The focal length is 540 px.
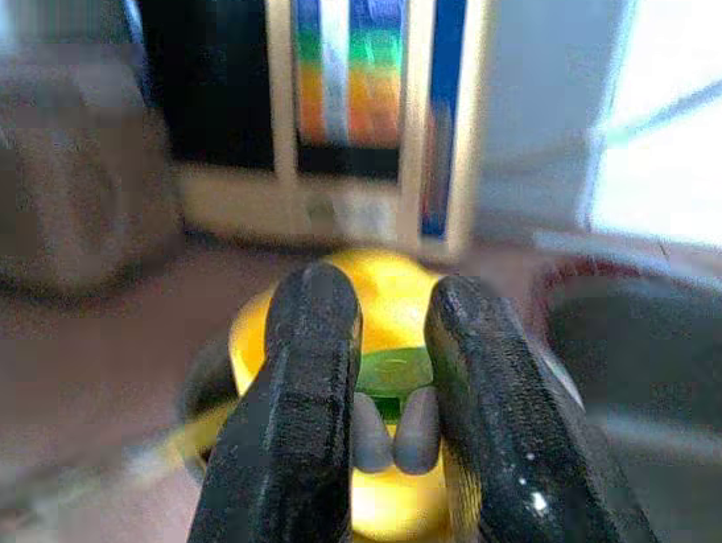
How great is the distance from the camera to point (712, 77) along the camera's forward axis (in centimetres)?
40.8

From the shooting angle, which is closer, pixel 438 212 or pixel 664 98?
pixel 438 212

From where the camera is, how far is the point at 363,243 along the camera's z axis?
366 millimetres

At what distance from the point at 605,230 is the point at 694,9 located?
17.9 centimetres

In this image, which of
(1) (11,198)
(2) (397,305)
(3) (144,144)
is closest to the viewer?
(2) (397,305)

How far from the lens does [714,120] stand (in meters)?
0.420

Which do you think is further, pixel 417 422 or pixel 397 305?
pixel 397 305

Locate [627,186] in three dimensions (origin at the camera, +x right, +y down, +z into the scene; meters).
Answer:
(0.228, -0.072, 0.456)

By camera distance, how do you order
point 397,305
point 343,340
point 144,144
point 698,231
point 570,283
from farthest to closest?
point 698,231
point 570,283
point 144,144
point 397,305
point 343,340

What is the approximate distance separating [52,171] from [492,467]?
30.1cm

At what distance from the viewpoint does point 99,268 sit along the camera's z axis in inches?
12.54

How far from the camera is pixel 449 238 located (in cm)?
35.2

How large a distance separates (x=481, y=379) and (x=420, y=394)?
0.025 metres

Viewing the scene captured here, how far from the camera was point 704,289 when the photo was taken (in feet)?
1.264

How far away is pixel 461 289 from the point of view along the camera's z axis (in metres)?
0.092

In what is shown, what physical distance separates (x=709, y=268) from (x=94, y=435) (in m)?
0.434

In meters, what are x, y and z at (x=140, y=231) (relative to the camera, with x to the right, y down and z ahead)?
(-0.142, -0.025, 0.341)

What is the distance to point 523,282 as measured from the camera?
380 mm

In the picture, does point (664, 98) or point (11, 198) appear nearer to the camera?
point (11, 198)

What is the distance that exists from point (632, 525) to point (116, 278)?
0.336 m

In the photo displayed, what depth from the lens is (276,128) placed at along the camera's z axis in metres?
0.346

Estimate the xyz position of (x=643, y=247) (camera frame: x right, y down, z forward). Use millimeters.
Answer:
(234, -20, 442)

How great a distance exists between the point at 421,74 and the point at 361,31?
1.71 inches
